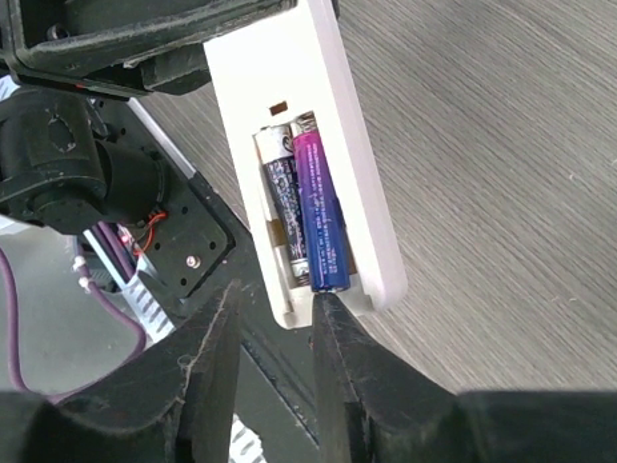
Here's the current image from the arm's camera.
State whether the purple-blue battery @ (x=323, y=224) appears left or right of the gripper.
Answer: Right, no doubt.
